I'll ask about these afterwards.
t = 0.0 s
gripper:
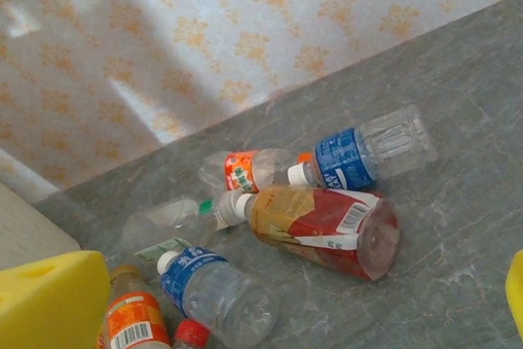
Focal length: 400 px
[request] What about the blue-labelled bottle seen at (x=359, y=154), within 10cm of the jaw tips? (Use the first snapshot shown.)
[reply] Nope
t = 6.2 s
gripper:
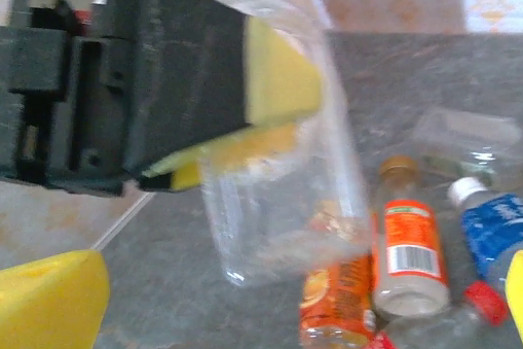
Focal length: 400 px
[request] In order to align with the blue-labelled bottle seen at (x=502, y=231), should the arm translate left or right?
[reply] right
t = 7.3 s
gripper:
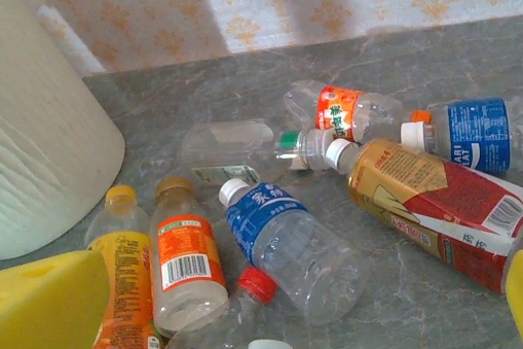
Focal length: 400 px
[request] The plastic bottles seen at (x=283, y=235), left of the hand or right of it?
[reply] left
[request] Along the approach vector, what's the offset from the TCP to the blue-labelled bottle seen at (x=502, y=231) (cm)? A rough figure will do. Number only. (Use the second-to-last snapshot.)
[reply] 16
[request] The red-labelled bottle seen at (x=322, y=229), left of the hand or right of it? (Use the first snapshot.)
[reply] right
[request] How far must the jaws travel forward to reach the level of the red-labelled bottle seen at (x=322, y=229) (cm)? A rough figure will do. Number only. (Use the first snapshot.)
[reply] 21
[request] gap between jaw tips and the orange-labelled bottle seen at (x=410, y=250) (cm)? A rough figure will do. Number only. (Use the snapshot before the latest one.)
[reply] 25
